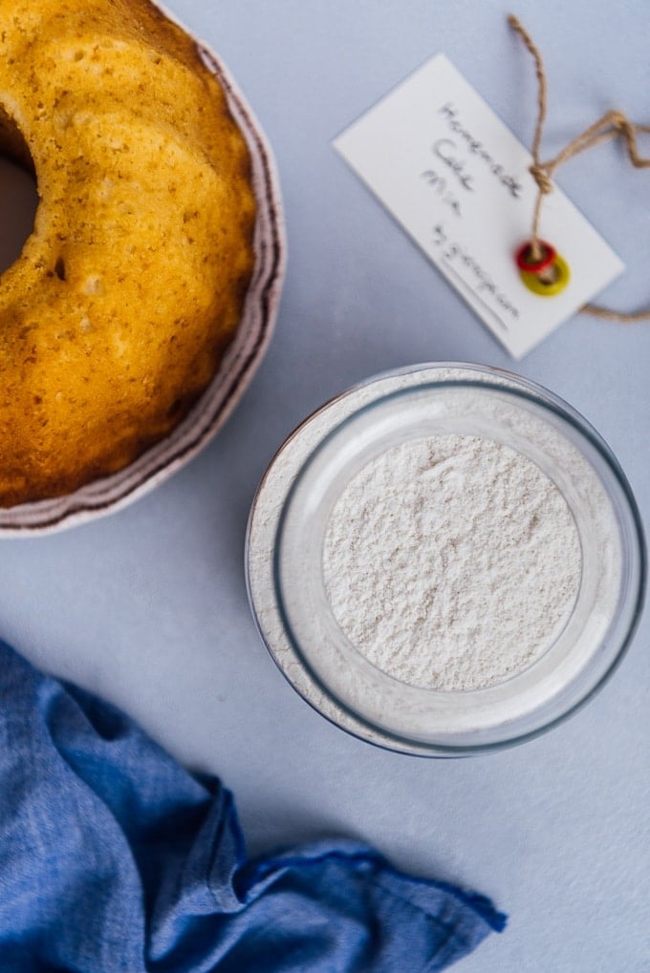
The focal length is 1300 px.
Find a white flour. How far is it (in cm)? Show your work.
Position in the image: (452, 562)
Endpoints: (328, 525), (575, 600)
Size in the image = sqrt((575 - 328)^2 + (600 - 525)^2) = 258 px
Real size: about 7.0 cm
Depth = focal length * real size / size in the image = 1300 * 7.0 / 258 = 35.3 cm
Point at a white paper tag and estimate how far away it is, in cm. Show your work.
Position in the image: (473, 200)
Endpoints: (386, 95), (567, 317)
Size in the image = sqrt((567 - 386)^2 + (317 - 95)^2) = 286 px
Real size: about 8.7 cm
Depth = focal length * real size / size in the image = 1300 * 8.7 / 286 = 39.5 cm
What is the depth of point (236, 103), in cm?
38.5
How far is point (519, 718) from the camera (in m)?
0.36
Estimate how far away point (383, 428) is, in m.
0.35
